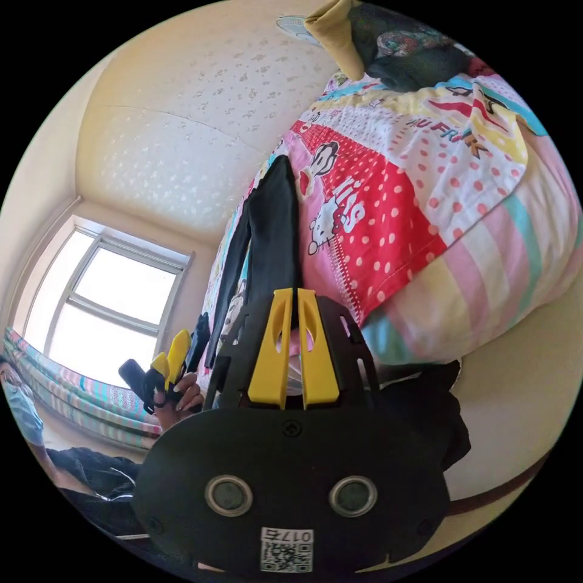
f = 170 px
What's the camera's distance to the spot at (313, 248)?
Approximately 0.9 ft.
Out of the spot at (291, 169) and the spot at (166, 309), which is closer in?
The spot at (291, 169) is nearer the lens.
Estimate the camera's range to the spot at (164, 265).
That's 6.0 ft.
whether the spot at (159, 226) is farther from the viewer than the spot at (344, 248)
Answer yes or no.
yes
What is the depth value of the spot at (167, 240)?
Around 5.9 ft.
